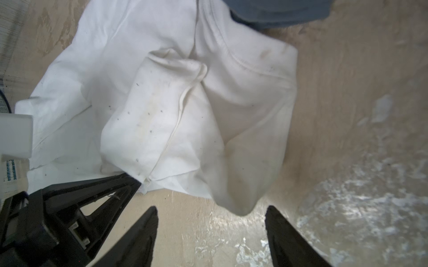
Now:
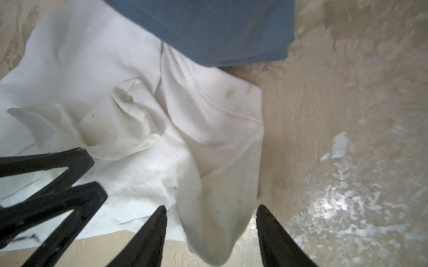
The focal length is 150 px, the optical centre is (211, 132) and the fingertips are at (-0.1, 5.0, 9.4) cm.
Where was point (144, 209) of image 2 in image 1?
[177, 168]
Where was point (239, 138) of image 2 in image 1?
[270, 98]
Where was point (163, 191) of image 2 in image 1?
[192, 152]
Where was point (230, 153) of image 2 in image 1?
[260, 114]
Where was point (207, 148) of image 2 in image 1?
[236, 110]
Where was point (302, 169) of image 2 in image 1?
[335, 134]
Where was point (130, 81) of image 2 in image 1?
[165, 50]
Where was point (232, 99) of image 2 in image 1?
[266, 60]
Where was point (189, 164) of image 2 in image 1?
[211, 125]
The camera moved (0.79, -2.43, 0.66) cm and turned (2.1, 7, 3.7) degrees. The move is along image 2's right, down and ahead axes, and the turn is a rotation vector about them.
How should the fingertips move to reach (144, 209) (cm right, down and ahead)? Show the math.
Match in image 1: (177, 168)
Lens distortion: small
With the camera's turn undone = (177, 168) rotated by (-2.1, -7, -3.7) degrees = (159, 178)
Parallax in y = 178 − 209 = -31 px
Pixels from centre = 178 − 132 = 46 px
Depth = (focal length × move down − pixels from centre × move ahead) / parallax = (150 × (-2.43) − 46 × 0.66) / (-31) = (-364.5 − 30.36) / (-31) = -394.86 / (-31) = 12.7 cm
Right of the camera ≈ -5.7 cm
Down from the camera ≈ 6.2 cm
From the fingertips = (right, down, depth) − fingertips = (-5.7, 6.2, 12.7) − (-0.1, 5.0, 9.4) = (-5.6, 1.2, 3.3) cm
Would the fingertips close on that exact spot? no
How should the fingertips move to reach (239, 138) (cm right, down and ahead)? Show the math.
Match in image 1: (270, 98)
Lens distortion: small
With the camera's turn undone = (270, 98) rotated by (-2.1, -7, -3.7) degrees = (247, 102)
Parallax in y = 102 − 138 = -36 px
Pixels from centre = 102 − 132 = -30 px
Depth = (focal length × move down − pixels from centre × move ahead) / parallax = (150 × (-2.43) − (-30) × 0.66) / (-36) = (-364.5 − (-19.8)) / (-36) = -344.7 / (-36) = 9.6 cm
Right of the camera = (x − centre x) × depth / focal length = (239 − 211) × 9.6 / 150 = 1.8 cm
Down from the camera = (y − centre y) × depth / focal length = (138 − 132) × 9.6 / 150 = 0.4 cm
From the fingertips = (right, down, depth) − fingertips = (1.8, 0.4, 9.6) − (-0.1, 5.0, 9.4) = (1.9, -4.6, 0.2) cm
Would the fingertips close on that exact spot? no
